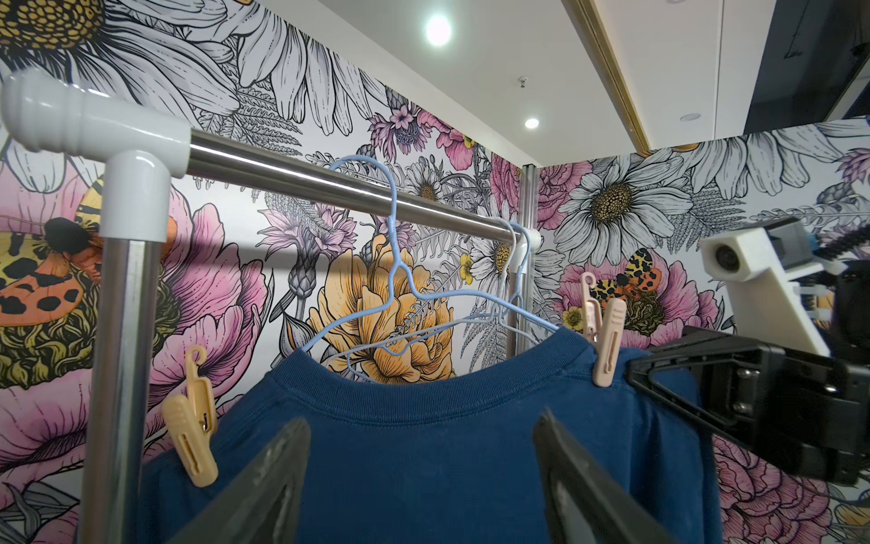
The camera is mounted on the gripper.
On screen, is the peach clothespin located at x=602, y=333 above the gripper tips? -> Yes
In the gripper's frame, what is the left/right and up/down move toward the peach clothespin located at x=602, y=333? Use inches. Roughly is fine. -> 5 in right, 2 in down
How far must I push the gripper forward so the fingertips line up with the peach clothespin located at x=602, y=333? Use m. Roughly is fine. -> Approximately 0.11 m
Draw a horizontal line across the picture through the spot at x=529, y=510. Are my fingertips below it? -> No
